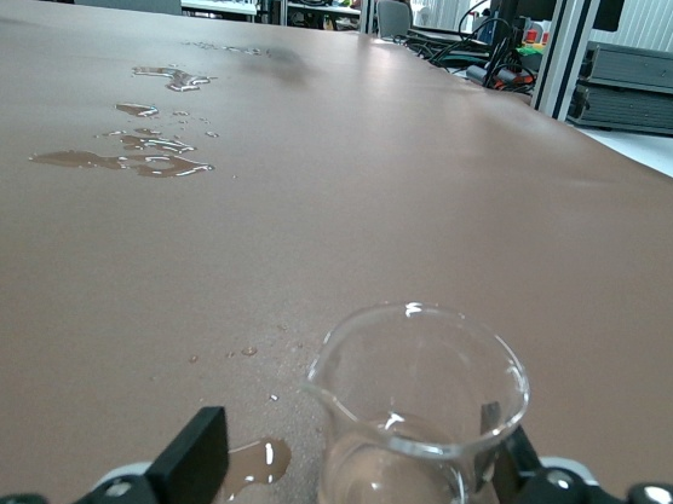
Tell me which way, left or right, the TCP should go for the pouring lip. Left.
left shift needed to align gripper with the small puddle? Yep.
